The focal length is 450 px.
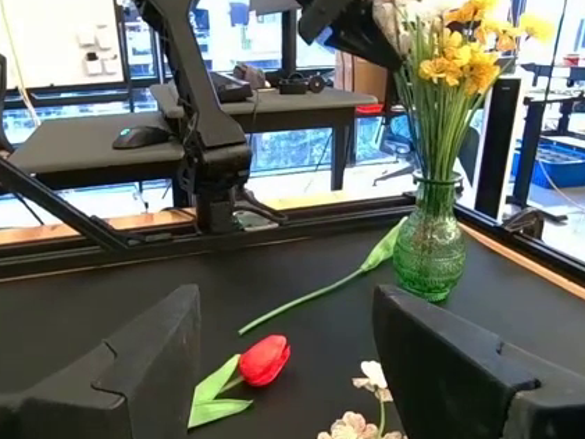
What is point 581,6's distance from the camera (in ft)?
13.066

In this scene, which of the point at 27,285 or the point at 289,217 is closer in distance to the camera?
the point at 27,285

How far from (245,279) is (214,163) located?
0.488 feet

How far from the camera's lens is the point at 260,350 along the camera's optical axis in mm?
364

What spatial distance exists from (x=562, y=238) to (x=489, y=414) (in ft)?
10.442

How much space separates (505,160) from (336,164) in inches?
34.52

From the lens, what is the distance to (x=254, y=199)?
690 millimetres

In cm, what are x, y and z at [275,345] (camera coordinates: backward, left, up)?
(-36.8, 1.4, -10.3)

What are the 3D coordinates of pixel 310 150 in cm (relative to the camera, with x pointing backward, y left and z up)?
(-348.2, -12.8, 52.5)

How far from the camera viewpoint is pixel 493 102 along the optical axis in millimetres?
2286

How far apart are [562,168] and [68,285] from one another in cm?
380.6

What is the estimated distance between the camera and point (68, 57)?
270.0 centimetres

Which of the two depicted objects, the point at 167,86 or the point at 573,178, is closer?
the point at 167,86

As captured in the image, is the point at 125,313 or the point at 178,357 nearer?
the point at 178,357

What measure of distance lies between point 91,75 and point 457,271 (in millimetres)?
2890

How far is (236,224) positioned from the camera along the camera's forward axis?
2.076 feet

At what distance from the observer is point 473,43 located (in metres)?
0.381

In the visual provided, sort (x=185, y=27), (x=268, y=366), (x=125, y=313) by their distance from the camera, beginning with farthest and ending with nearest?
(x=185, y=27), (x=125, y=313), (x=268, y=366)

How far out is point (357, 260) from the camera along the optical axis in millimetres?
582

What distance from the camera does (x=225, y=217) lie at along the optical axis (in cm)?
61.0

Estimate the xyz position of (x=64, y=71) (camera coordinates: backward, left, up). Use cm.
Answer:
(-271.7, 143.2, 92.9)

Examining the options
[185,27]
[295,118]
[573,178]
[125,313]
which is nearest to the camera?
[125,313]

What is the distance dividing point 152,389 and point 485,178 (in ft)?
8.440
